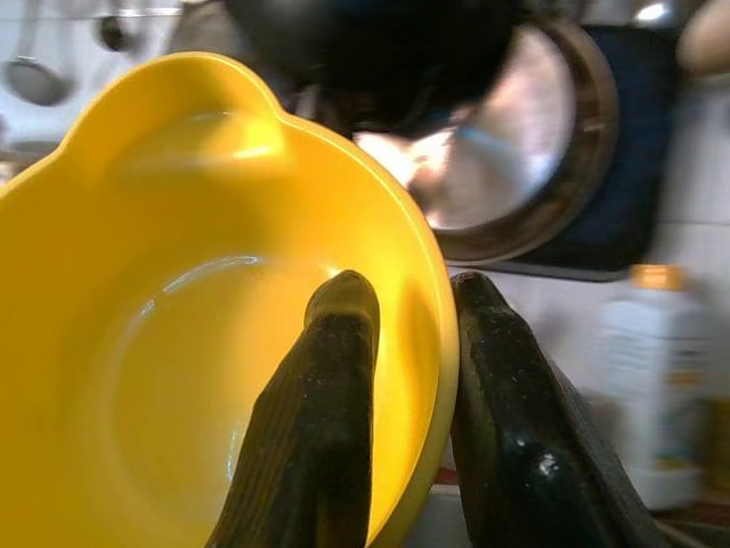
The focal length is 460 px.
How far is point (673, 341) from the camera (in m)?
0.406
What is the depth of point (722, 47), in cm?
39.3
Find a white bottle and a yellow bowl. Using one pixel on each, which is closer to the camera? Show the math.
White bottle: at (655, 330), depth ≈ 41.5 cm
Yellow bowl: at (171, 242), depth ≈ 15.1 cm
Compare the depths: 15.1 < 41.5
Closer to the camera: yellow bowl
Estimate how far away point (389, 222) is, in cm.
10.5
